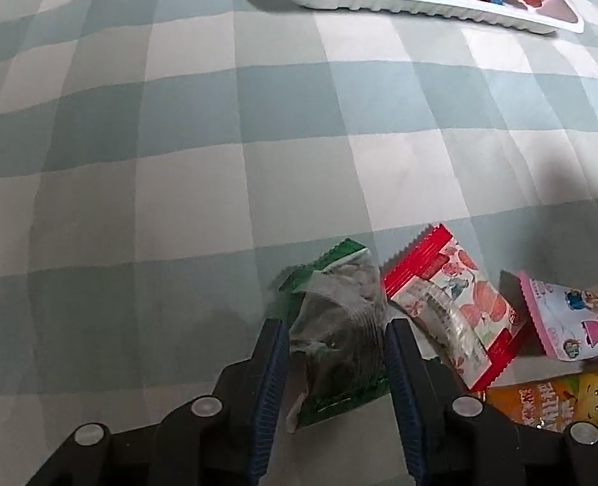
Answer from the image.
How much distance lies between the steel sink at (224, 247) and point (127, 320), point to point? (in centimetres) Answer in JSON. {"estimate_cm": null}
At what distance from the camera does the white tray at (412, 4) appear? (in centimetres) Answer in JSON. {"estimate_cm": 22.6}
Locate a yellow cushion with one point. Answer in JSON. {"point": null}
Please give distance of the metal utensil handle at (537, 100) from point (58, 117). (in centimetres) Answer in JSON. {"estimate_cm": null}
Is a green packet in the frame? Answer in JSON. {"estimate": true}
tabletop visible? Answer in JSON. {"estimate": true}
